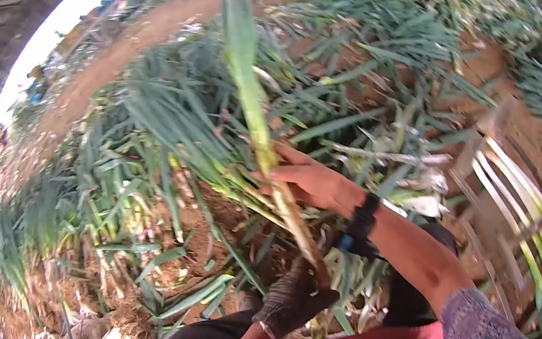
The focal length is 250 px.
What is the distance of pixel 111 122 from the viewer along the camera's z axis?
3.658ft

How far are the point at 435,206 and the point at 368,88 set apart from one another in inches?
23.41

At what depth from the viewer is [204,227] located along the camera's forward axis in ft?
3.05

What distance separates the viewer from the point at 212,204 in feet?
3.17

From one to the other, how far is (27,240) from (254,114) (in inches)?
69.20

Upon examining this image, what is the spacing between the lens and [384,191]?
2.333 ft

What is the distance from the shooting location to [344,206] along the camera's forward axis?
34.3 cm

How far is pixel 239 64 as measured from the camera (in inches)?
17.15

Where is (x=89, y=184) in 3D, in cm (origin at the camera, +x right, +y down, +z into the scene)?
(-89.1, 5.5, 101.4)

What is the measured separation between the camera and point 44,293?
34.75 inches

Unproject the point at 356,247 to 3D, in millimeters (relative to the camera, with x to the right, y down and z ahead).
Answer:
(131, 111, 349)

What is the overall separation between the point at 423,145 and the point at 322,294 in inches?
27.27

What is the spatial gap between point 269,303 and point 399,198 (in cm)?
55.4

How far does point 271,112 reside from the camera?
964 millimetres

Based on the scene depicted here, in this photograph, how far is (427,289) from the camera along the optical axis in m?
0.27

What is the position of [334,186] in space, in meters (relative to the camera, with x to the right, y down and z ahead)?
(0.089, 0.022, 0.344)

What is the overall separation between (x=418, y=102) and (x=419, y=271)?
0.84 m
